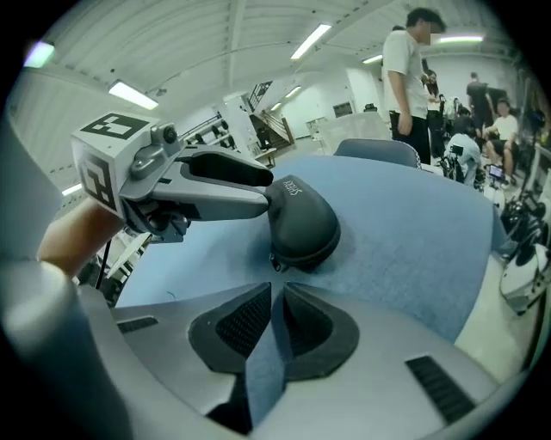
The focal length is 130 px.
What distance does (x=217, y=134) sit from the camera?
107.29 inches

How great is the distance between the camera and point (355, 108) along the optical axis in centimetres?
310.6

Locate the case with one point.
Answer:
(302,225)

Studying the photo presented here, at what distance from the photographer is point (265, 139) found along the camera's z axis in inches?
180.83

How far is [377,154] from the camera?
0.28 m

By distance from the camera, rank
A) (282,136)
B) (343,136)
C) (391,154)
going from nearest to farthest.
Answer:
(391,154) → (343,136) → (282,136)

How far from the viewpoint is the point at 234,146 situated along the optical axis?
2.98 meters

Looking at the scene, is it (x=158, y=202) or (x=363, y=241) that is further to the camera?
(x=363, y=241)

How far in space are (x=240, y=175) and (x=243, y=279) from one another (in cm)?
12.7

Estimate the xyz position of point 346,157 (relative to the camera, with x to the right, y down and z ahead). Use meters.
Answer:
(0.199, -0.176, 0.330)

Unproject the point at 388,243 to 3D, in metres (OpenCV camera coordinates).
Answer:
(0.112, 0.026, 0.106)

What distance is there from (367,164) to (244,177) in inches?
10.81

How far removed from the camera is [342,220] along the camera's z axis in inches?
6.28

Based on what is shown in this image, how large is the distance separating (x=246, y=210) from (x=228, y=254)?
0.12 m

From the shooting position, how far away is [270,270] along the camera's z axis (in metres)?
0.14

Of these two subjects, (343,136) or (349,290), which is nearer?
(349,290)

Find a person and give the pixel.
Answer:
[411, 74]

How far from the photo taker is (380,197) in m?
0.16

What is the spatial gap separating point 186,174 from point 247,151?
11.710 feet
